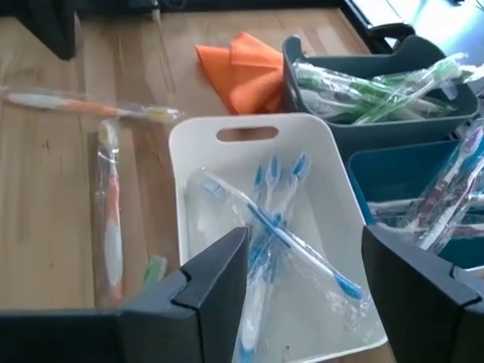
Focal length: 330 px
How far ahead of the fingertips is the white bin at [344, 184], measured along the gripper's pointing direction? No need to be exact. Write numbers in words. Fifteen centimetres
how far left-right is the white bin at [344, 184] relative to the hand
No need to be exact. Write numbers in words. Right: four centimetres
